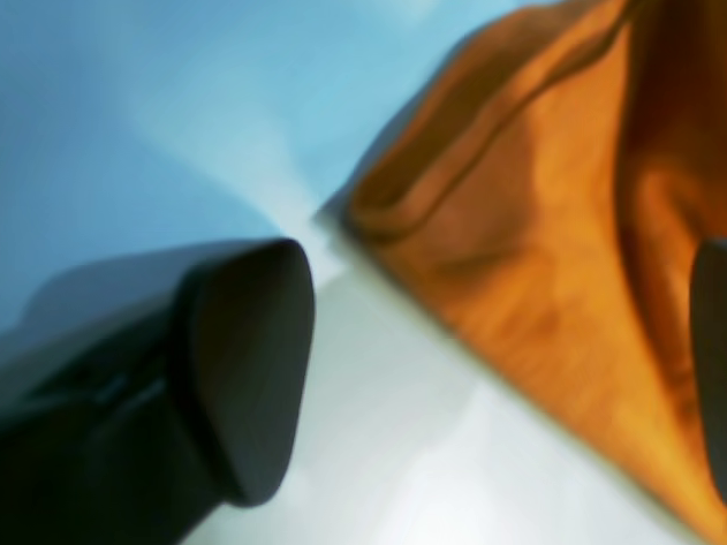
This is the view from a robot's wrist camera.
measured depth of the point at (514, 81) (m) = 0.134
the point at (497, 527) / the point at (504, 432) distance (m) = 0.023
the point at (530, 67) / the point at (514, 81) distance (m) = 0.005
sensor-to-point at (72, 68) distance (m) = 0.111
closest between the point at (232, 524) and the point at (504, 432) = point at (232, 524)
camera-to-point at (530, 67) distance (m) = 0.135
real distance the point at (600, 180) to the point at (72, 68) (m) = 0.108
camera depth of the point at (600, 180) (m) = 0.149
